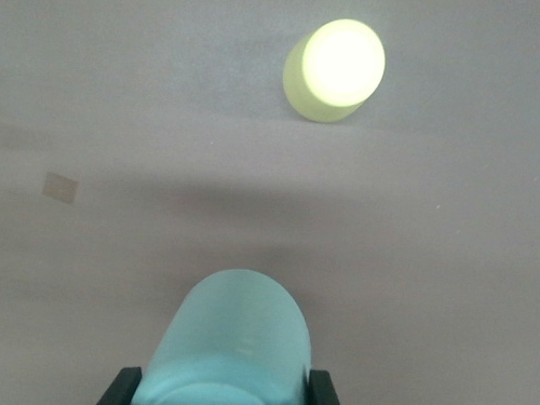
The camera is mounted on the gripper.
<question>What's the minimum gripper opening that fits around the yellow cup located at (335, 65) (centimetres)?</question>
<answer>About 5.9 cm.</answer>
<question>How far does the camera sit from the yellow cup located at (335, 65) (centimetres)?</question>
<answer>Somewhere near 28.2 cm.</answer>
